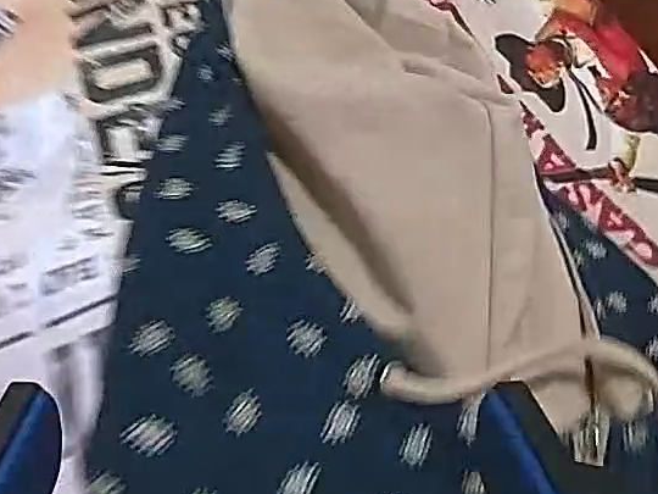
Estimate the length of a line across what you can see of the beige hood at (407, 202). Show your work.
Actual span ≈ 8.2 cm
Edge pixels: (310, 246), (528, 149)
Span in pixels = √((528 − 310)² + (246 − 149)²) = 239 px
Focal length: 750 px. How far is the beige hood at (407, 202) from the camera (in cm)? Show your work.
Distance = focal length × actual span / span in pixels = 750 × 8.2 / 239 = 25.7 cm
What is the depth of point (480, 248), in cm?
23.1
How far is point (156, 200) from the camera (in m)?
0.264
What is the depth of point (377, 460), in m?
0.213
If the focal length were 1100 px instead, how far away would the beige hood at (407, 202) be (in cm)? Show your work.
Distance = focal length × actual span / span in pixels = 1100 × 8.2 / 239 = 37.7 cm
